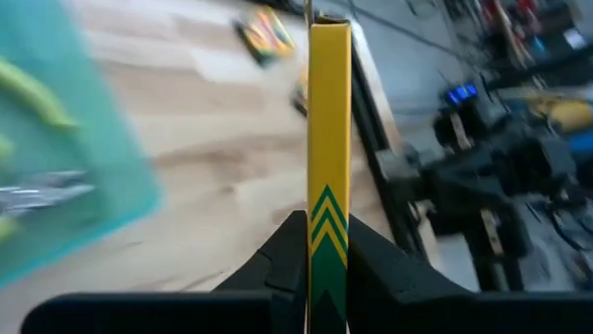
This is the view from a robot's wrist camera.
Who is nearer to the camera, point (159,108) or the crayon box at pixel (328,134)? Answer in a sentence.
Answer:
Of the crayon box at pixel (328,134) and point (159,108), the one nearer the lens is the crayon box at pixel (328,134).
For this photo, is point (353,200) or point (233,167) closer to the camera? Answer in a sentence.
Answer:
In this photo, of point (353,200) and point (233,167), the one closer to the camera is point (233,167).
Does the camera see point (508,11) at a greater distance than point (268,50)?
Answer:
yes
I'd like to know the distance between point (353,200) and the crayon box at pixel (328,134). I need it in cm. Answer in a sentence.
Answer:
The Euclidean distance from point (353,200) to the crayon box at pixel (328,134) measures 48.3 centimeters.
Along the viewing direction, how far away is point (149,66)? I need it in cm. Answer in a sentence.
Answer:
Point (149,66) sits 34.3 centimeters from the camera.
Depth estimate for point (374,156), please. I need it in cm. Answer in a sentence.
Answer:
Relative to the camera, point (374,156) sits at a depth of 61.6 centimeters.
